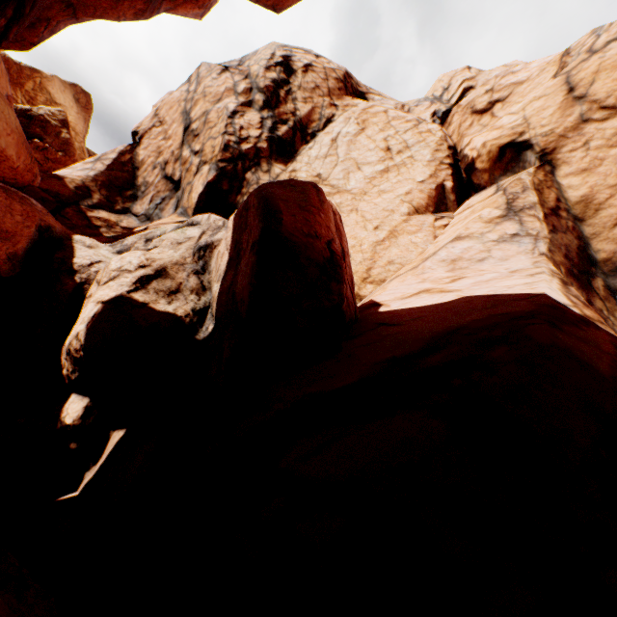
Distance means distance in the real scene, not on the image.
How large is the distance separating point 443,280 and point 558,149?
33.6 feet

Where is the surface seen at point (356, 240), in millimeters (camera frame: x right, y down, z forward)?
(2170, -3091, 14031)

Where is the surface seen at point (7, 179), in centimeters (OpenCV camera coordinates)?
(-1293, -552, 1324)

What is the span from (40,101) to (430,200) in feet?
221

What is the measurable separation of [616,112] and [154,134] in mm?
27641

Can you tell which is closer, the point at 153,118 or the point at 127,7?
the point at 127,7

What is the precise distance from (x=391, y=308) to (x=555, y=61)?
19.5m

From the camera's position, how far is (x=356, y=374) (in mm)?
4324

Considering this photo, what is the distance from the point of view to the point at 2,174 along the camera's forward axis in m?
13.0

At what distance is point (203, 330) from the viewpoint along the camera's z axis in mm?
7156

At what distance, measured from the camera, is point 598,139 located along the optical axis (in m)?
12.3

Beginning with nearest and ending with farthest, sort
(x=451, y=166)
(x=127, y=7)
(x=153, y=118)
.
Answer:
(x=127, y=7) < (x=451, y=166) < (x=153, y=118)

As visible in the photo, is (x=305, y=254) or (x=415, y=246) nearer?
(x=305, y=254)

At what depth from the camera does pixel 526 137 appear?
46.0 ft

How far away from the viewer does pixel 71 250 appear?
10.7 meters

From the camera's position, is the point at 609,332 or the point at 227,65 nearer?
the point at 609,332

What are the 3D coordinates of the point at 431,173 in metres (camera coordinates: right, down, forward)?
(6.79, -7.48, 17.03)

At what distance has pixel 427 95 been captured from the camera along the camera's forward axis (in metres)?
25.9

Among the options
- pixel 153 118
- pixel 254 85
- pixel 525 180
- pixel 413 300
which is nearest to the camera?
pixel 413 300

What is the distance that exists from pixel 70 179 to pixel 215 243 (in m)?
18.4

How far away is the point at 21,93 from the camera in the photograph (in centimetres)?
4888

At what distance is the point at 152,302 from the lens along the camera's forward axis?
22.6 feet

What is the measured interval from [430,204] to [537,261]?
320 inches
